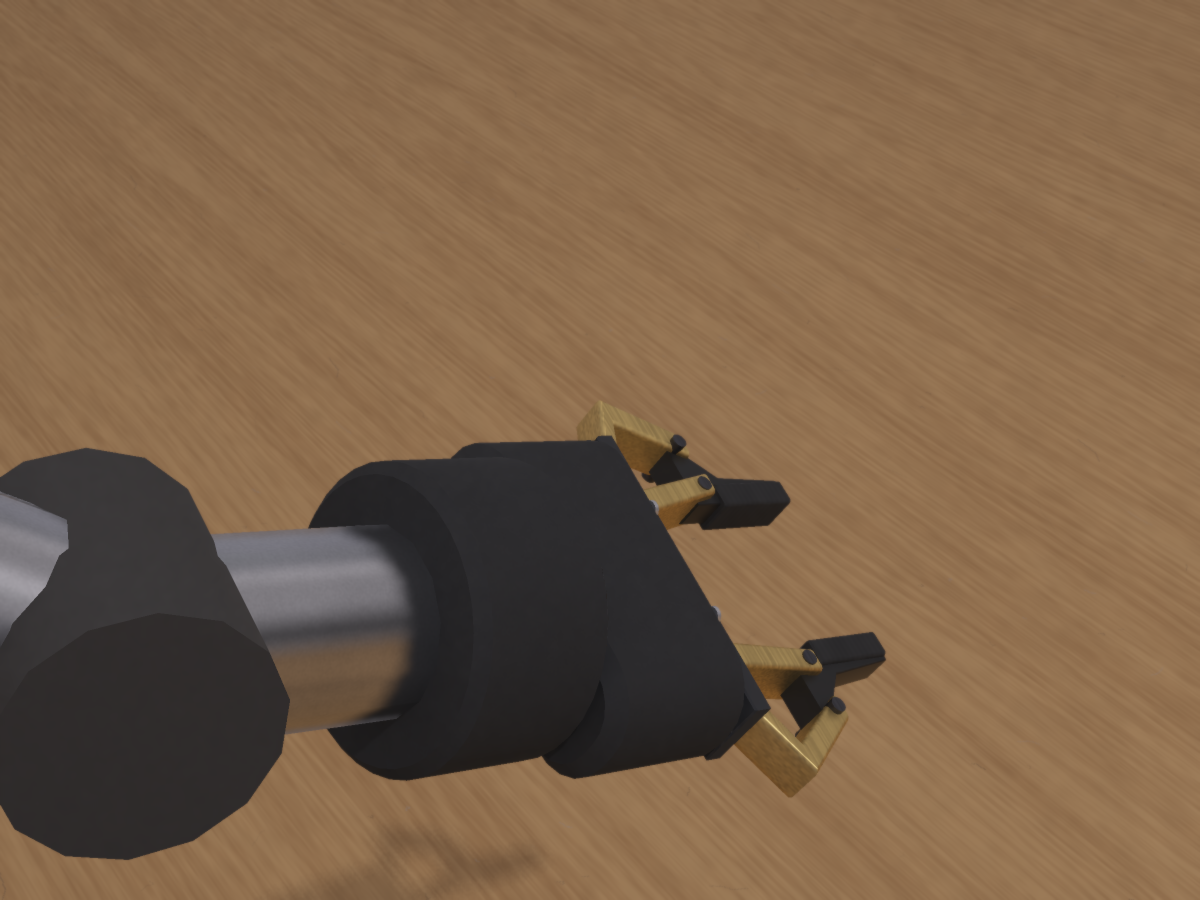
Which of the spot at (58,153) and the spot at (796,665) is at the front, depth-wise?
The spot at (796,665).
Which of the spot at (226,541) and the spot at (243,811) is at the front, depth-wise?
The spot at (226,541).
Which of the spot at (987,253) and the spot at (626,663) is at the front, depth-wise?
The spot at (626,663).
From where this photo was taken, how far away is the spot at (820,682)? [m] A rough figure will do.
0.53 m.
